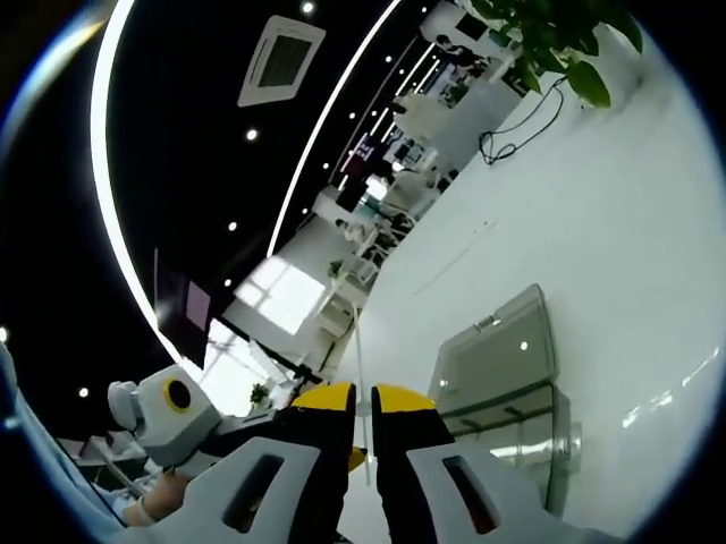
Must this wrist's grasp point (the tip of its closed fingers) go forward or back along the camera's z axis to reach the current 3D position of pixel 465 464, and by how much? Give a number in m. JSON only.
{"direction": "back", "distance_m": 0.078}

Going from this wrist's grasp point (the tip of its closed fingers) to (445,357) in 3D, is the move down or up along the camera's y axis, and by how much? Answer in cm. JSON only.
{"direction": "down", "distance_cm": 4.5}

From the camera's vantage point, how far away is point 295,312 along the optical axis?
16.633 ft

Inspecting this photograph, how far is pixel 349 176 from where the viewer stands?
266.7 cm

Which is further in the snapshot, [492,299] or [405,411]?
[492,299]

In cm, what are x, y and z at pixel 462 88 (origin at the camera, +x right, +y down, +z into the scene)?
(118.7, -227.0, 204.7)

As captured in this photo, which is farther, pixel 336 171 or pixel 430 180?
pixel 336 171

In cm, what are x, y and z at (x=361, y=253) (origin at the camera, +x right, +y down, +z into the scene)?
(-3.8, -36.0, 363.7)

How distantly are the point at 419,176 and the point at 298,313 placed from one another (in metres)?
4.047

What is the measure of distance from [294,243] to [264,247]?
2.633ft

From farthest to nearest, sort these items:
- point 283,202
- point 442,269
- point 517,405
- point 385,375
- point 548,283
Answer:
point 283,202, point 442,269, point 385,375, point 548,283, point 517,405

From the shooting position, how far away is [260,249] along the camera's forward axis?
16.467 feet

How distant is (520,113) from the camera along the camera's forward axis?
0.559 metres

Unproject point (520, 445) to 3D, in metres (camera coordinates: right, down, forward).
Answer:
(0.136, 0.147, 0.135)

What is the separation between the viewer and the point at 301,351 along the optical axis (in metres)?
4.666

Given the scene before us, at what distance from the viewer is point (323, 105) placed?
333.0cm

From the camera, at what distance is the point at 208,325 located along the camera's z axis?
30.94 inches

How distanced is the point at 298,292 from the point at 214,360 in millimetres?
2418

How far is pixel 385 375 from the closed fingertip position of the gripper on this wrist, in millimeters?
387

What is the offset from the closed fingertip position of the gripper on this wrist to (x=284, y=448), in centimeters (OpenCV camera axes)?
(-2.6, -1.4, -7.4)

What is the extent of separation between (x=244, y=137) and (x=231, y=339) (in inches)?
146.56

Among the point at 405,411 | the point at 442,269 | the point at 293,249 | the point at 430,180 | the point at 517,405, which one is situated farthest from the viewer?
the point at 293,249

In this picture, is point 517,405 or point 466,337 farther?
point 466,337

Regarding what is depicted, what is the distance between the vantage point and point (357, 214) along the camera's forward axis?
4143 millimetres

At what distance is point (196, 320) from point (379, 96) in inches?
224.05

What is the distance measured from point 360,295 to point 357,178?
6.347ft

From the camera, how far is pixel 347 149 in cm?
504.4
